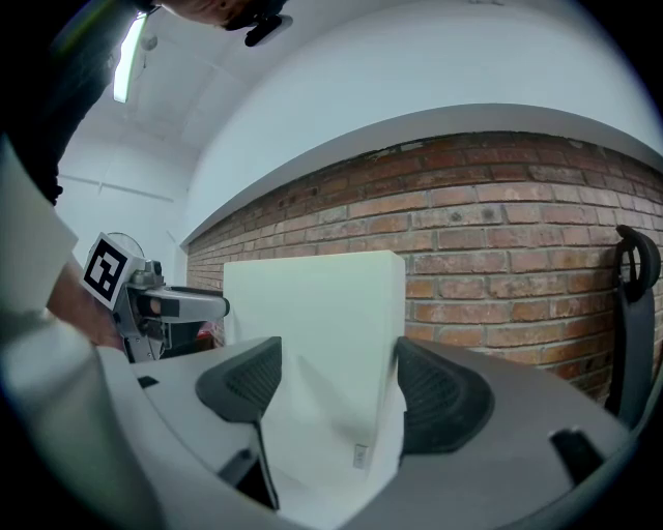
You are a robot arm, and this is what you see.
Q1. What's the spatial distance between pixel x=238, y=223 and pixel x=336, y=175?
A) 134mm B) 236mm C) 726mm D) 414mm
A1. C)

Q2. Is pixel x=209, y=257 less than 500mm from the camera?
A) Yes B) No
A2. B)

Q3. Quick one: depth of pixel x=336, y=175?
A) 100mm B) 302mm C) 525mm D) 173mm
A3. C)

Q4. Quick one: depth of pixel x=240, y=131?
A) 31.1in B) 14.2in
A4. A)

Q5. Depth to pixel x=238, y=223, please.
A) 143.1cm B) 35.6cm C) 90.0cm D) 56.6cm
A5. C)

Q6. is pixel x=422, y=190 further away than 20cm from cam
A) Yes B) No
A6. A)

